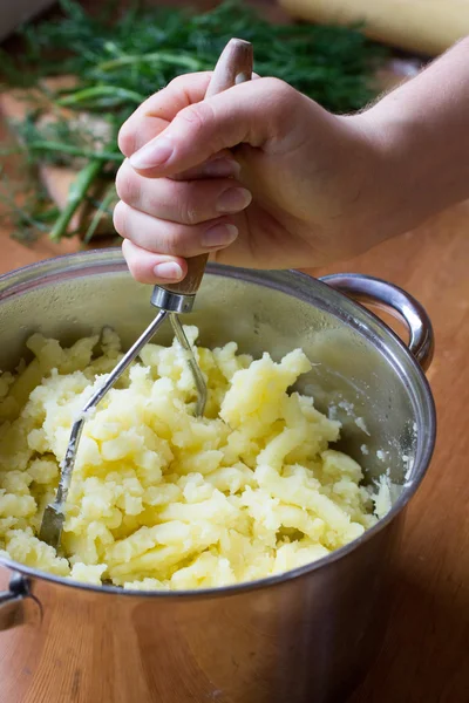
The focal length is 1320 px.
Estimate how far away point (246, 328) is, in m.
0.66
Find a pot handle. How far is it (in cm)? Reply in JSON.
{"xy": [391, 305], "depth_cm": 60.6}
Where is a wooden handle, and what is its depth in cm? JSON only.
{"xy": [218, 83], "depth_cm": 54.8}
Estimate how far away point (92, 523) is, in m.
0.57
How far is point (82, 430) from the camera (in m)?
0.59
